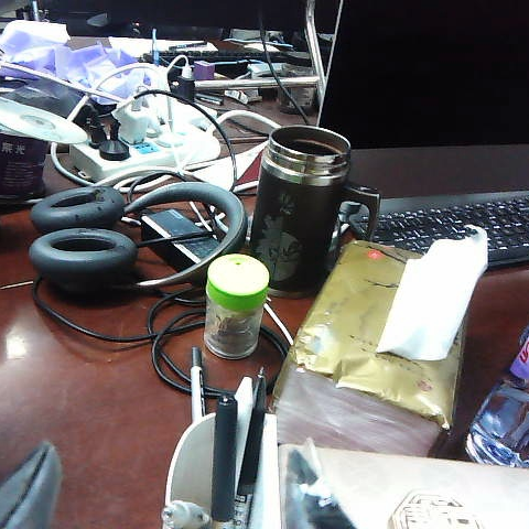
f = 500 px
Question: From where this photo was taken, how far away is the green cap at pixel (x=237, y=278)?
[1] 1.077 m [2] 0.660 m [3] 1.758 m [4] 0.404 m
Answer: 4

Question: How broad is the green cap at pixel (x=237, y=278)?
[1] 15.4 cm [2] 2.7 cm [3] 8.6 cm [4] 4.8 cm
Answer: 4

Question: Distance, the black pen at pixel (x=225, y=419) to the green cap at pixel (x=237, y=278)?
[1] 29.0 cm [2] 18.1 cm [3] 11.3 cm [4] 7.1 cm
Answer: 2

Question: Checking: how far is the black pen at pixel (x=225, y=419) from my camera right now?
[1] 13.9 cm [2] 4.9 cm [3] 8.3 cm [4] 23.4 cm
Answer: 4

